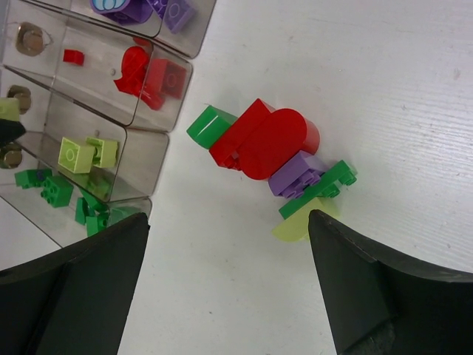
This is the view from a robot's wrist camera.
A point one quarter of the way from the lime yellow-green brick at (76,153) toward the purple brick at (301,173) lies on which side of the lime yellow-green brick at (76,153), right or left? Right
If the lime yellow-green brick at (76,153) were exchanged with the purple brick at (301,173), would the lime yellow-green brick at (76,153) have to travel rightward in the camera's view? Yes
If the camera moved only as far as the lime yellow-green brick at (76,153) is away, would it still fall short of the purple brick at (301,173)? No
